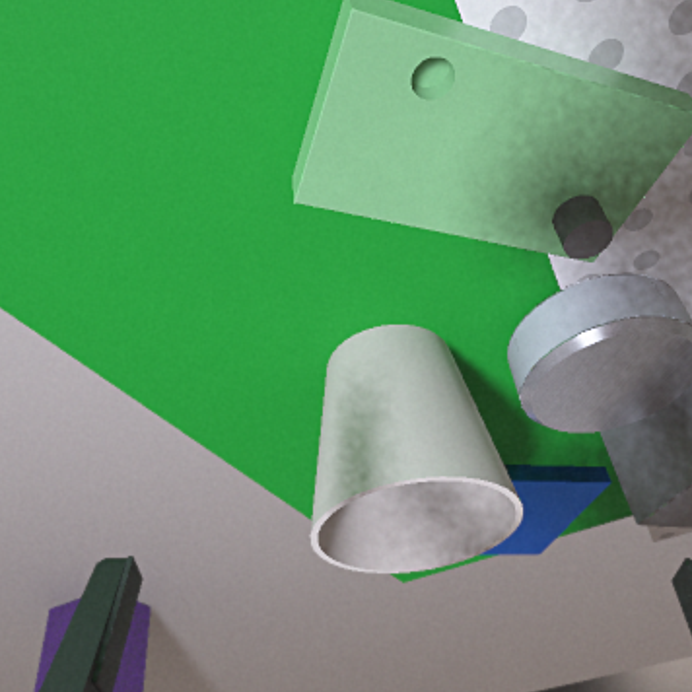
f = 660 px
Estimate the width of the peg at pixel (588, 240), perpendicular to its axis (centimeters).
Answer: ~1.8 cm.
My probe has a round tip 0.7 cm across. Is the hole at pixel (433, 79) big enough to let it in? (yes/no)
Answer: Yes.
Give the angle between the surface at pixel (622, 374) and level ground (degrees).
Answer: ~0 degrees.
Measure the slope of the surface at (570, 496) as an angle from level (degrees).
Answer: ~0 degrees.
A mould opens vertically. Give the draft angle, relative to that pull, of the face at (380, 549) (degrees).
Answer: ~9 degrees.
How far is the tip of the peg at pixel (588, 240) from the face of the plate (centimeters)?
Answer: ~1.5 cm.
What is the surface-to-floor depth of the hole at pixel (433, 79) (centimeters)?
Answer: ~0.8 cm.
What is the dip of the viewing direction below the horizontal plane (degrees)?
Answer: ~41 degrees.
